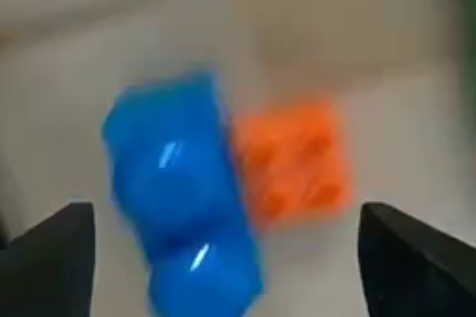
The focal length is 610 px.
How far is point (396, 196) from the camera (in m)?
0.212
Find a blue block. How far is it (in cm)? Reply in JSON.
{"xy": [180, 196], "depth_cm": 15.3}
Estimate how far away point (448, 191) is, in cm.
21.0
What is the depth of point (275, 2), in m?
0.194
